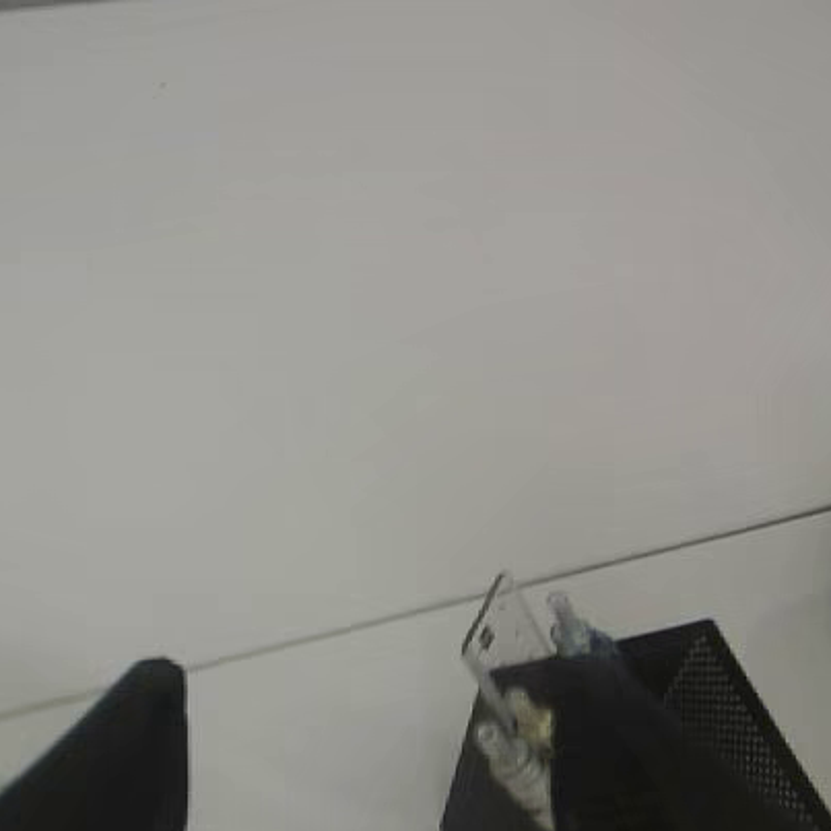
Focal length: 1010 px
Input: From the tips of the fingers, how far is it to the pen holder at (722,722)?
Output: About 205 millimetres.
